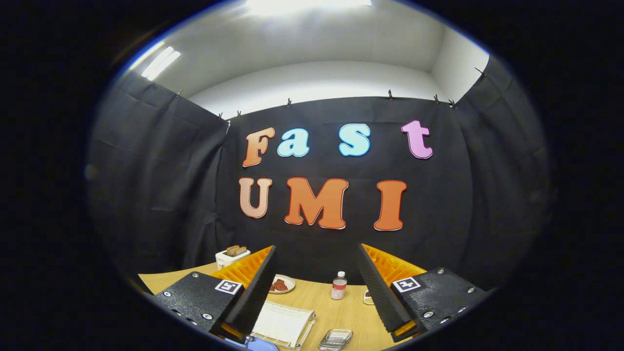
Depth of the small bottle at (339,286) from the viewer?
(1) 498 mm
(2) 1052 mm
1
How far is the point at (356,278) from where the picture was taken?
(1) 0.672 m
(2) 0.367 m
1
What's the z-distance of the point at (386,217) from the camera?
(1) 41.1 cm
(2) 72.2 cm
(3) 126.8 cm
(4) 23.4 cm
2
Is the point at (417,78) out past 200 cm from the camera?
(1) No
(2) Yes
1
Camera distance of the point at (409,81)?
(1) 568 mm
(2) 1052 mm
2
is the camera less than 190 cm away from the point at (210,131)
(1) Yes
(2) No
1
